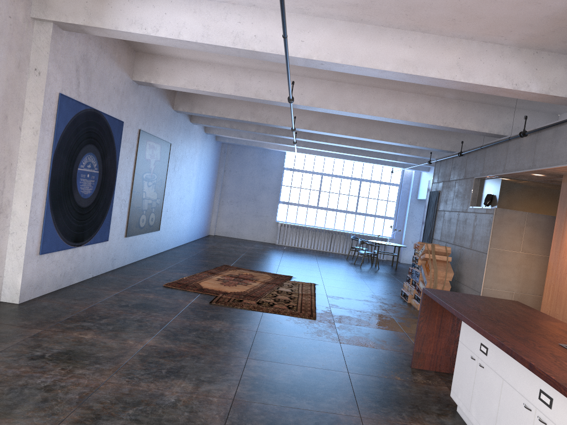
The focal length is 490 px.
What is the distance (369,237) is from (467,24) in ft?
45.9

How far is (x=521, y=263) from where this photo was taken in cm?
846

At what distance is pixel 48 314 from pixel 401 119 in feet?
20.8

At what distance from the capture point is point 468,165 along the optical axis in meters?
10.1

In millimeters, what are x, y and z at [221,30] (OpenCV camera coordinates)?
(-996, -2301, 5857)

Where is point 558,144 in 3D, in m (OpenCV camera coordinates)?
(3.42, -1.06, 6.60)

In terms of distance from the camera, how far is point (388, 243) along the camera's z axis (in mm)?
16511

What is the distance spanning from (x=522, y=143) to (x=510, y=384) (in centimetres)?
518

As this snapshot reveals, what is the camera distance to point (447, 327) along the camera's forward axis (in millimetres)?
5787

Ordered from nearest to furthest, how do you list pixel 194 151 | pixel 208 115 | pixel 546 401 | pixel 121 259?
pixel 546 401 < pixel 121 259 < pixel 208 115 < pixel 194 151

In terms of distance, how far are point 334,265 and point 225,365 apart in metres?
10.0

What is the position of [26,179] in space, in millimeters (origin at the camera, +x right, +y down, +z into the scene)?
(-3406, -536, 6016)

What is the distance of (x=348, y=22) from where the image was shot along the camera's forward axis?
5867 mm

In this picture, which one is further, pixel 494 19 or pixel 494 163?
pixel 494 163

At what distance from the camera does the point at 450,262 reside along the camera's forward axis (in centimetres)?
1037

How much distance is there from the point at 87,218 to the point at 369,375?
505 centimetres

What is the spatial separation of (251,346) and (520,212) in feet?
17.6

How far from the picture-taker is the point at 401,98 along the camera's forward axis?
877 centimetres

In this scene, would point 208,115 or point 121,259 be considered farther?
point 208,115

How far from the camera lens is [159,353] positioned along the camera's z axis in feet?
16.6

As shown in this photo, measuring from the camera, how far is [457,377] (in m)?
4.63

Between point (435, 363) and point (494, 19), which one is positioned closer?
point (494, 19)

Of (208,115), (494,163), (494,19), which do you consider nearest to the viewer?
(494,19)
